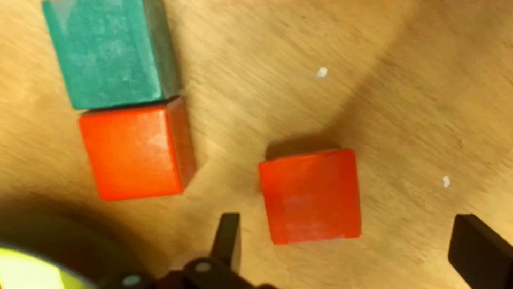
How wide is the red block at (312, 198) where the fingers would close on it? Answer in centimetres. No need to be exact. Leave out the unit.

4

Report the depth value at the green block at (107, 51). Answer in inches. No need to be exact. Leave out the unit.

6

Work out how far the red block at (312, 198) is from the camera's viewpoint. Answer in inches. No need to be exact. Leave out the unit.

7

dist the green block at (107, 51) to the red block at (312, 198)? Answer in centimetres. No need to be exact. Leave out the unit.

10

